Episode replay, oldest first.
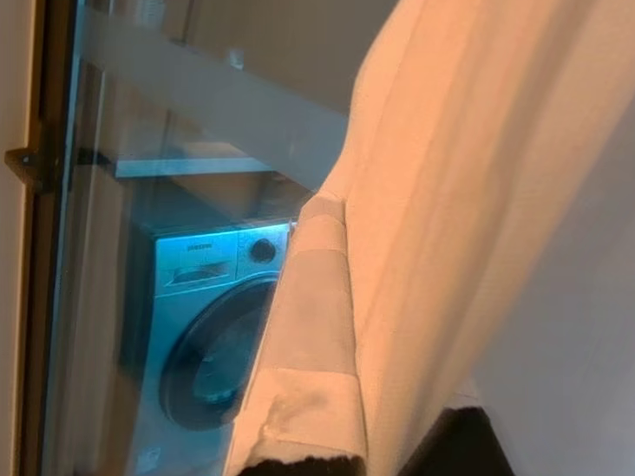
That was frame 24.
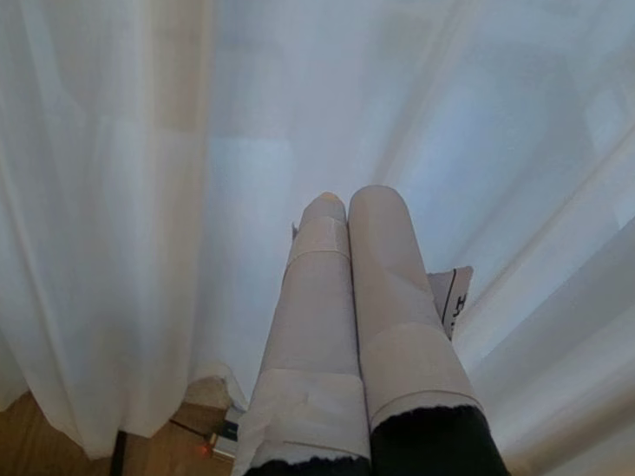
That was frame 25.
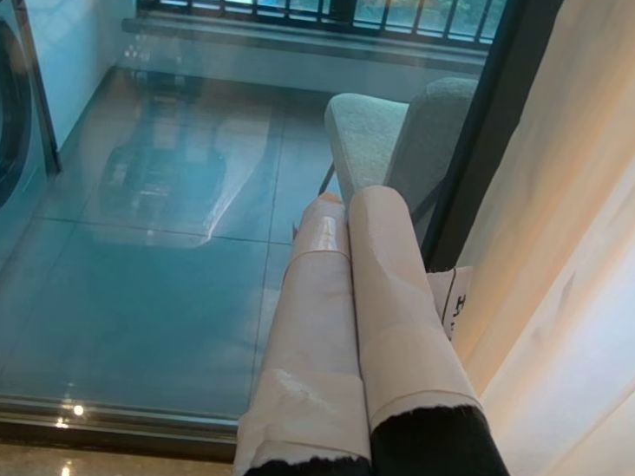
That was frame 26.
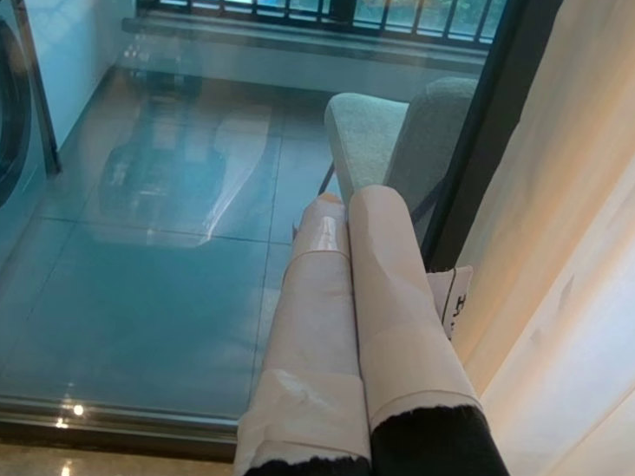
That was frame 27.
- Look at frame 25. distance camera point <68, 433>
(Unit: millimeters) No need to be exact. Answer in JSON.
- {"answer_mm": 1032}
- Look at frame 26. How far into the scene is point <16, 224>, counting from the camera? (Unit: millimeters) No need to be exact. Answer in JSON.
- {"answer_mm": 832}
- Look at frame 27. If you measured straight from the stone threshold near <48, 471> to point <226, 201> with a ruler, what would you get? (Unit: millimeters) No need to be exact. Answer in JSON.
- {"answer_mm": 689}
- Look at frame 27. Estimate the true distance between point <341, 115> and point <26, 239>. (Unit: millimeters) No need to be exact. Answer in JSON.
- {"answer_mm": 527}
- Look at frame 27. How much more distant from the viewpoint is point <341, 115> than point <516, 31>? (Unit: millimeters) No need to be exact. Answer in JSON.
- {"answer_mm": 137}
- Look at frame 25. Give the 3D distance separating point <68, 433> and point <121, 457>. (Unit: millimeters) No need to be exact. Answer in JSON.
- {"answer_mm": 109}
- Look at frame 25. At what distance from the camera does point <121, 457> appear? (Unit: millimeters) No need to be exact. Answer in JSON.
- {"answer_mm": 1045}
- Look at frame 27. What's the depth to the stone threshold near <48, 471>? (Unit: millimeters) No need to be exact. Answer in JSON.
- {"answer_mm": 1054}
